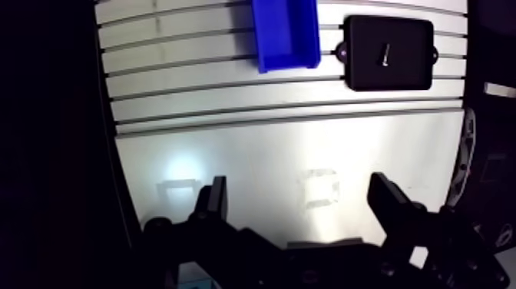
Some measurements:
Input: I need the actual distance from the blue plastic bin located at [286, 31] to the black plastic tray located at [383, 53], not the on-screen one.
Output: The 3D distance between the blue plastic bin located at [286, 31] and the black plastic tray located at [383, 53] comes to 20.0cm.
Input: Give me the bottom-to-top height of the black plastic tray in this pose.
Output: In this pose, the height of the black plastic tray is 1.6cm.
